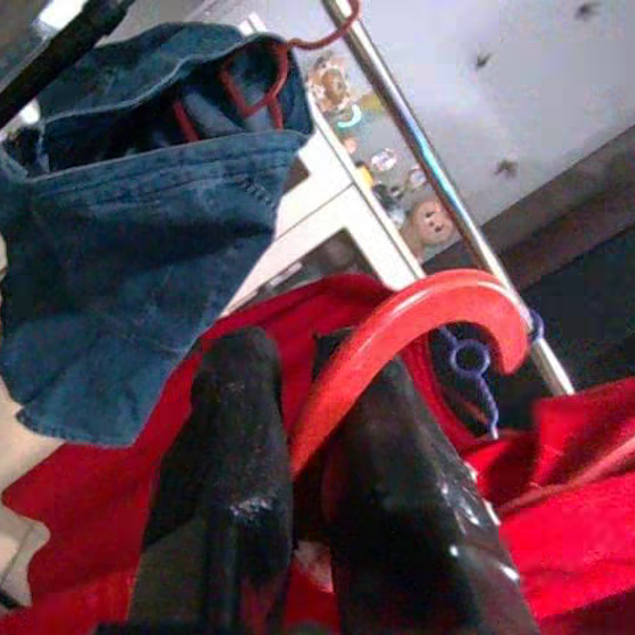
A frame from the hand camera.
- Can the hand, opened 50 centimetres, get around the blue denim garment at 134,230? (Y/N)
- Y.
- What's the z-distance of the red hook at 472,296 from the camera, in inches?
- Roughly 2.8 inches.
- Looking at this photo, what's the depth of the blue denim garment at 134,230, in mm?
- Approximately 451 millimetres.
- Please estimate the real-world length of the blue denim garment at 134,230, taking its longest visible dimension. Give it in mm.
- About 405 millimetres, I think.
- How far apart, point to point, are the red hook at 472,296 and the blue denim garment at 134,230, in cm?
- I get 40.7 centimetres.
